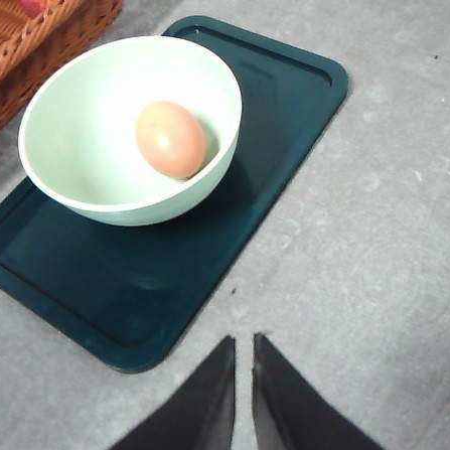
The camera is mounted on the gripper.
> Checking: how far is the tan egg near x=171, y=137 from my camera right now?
28.1 cm
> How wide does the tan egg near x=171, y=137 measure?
4.5 cm
